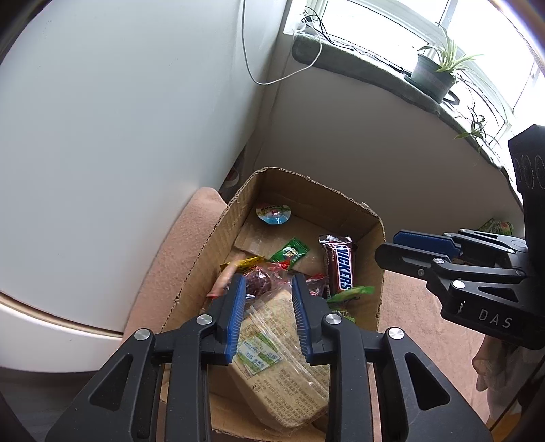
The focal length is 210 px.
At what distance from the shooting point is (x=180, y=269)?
21.7 centimetres

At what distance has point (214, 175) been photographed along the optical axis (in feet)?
1.246

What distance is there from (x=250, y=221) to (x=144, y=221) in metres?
0.126

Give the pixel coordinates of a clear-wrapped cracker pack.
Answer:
[273, 357]

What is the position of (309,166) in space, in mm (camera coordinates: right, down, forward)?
(137, -203, 679)

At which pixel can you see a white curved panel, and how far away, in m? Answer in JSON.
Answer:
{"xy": [102, 136], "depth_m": 0.093}

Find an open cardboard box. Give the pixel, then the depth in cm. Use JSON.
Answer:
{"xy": [204, 258], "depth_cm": 17.6}

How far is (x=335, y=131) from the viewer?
0.548m

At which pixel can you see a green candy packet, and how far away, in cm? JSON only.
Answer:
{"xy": [290, 252], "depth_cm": 24.3}

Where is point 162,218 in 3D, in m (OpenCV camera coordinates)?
(-0.125, -0.009, 0.225)

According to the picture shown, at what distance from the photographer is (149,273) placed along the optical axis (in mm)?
209

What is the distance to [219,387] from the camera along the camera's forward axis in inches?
6.14

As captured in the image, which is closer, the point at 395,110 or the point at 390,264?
the point at 390,264

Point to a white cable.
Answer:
[248, 68]

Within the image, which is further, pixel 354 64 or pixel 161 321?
pixel 354 64

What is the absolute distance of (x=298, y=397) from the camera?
0.373 ft

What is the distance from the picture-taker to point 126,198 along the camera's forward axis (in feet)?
0.474

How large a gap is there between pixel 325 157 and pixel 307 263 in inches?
19.29

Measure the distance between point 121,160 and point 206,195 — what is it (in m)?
0.170

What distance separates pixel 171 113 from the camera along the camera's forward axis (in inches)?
6.39

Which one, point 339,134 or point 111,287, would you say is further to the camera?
point 339,134

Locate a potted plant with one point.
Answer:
(433, 75)

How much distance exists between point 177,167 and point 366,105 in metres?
0.507
